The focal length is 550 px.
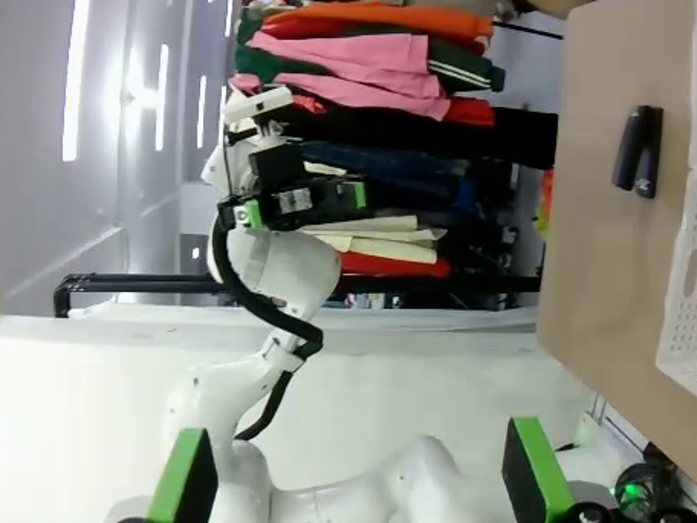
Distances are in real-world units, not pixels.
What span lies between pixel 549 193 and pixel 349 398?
1.087 m

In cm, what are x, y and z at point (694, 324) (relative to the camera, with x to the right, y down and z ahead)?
(37.5, 6.7, 51.8)

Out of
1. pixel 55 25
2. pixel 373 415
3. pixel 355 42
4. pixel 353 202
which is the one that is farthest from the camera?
pixel 55 25

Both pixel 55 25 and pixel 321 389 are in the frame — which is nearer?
pixel 321 389

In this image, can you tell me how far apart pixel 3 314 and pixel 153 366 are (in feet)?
3.031

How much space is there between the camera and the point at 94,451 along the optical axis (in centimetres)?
176.5

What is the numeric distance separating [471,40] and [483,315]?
1.190m

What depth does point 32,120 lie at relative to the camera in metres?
2.283

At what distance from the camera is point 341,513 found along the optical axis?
0.783 meters

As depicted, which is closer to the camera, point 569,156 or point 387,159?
point 569,156

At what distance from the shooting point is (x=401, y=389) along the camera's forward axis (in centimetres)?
193.9

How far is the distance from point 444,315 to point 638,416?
1.696 meters

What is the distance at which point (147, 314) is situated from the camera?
6.685 feet

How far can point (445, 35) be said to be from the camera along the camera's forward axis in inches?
67.64

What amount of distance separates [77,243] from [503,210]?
8.285ft

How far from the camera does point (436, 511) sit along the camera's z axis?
76.9 cm

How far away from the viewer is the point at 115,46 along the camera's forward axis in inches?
132.93

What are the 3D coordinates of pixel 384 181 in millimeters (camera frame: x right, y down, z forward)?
(120, -270, 1851)

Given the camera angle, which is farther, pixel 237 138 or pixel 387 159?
pixel 387 159

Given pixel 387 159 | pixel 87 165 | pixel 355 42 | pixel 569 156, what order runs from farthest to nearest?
pixel 87 165 > pixel 387 159 > pixel 355 42 > pixel 569 156

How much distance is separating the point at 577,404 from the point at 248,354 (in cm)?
132.0

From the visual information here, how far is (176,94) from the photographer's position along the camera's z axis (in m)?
5.129

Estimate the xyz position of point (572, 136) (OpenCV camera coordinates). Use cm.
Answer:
(36.8, -20.7, 84.9)
